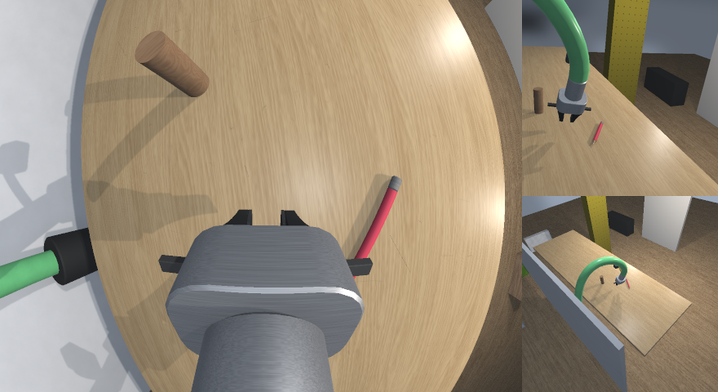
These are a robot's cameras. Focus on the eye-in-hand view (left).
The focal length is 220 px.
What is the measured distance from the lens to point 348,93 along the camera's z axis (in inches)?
6.63

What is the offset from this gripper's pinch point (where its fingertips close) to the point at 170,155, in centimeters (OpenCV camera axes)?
(-9.5, -5.7, 5.1)

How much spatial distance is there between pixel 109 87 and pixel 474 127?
0.44 m

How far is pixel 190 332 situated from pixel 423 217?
0.20 metres

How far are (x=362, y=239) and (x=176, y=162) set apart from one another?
0.19 meters

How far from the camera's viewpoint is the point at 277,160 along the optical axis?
7.26 inches

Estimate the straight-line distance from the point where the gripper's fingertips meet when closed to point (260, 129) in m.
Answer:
0.08

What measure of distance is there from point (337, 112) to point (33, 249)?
0.51 metres

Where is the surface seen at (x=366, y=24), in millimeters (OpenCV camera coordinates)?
(109, -176, 156)

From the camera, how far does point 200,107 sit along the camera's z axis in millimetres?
194

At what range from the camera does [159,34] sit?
11.2 cm

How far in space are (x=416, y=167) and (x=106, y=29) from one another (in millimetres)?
466

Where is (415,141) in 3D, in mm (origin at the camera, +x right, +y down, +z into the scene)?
(141, -49, 160)

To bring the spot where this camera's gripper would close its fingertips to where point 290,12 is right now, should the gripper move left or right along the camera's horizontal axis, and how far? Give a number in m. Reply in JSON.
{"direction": "right", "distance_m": 0.027}

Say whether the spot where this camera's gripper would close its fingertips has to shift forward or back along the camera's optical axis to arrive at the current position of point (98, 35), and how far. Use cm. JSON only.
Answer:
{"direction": "forward", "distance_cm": 6.8}

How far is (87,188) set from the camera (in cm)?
23.3

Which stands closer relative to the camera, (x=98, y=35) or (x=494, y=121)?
(x=494, y=121)

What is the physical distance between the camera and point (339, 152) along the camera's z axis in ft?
0.57

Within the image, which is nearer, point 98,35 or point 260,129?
point 260,129

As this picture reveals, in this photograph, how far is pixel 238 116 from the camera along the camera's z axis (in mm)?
188

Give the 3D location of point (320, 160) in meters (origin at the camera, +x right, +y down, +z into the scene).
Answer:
(0.050, -0.031, 0.178)

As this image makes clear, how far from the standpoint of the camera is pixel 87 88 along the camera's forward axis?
0.742 ft

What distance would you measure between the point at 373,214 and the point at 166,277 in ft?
0.73

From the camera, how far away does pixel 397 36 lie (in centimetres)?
15.1
